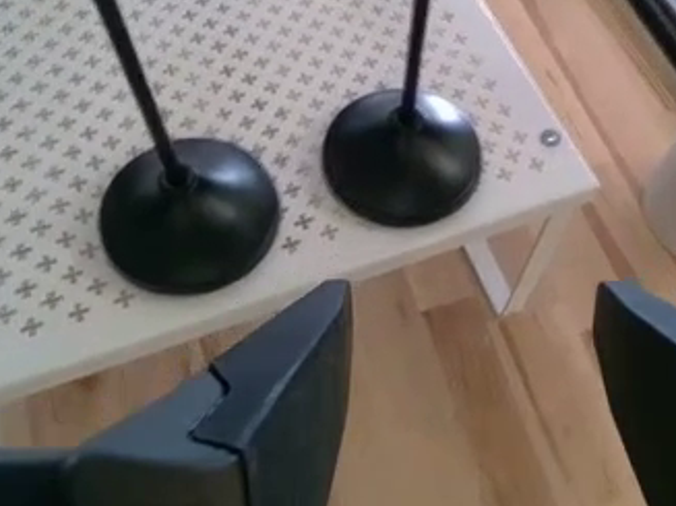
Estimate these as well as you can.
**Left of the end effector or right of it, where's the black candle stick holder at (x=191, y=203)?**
left

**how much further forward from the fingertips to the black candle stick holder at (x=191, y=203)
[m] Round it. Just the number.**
0.13

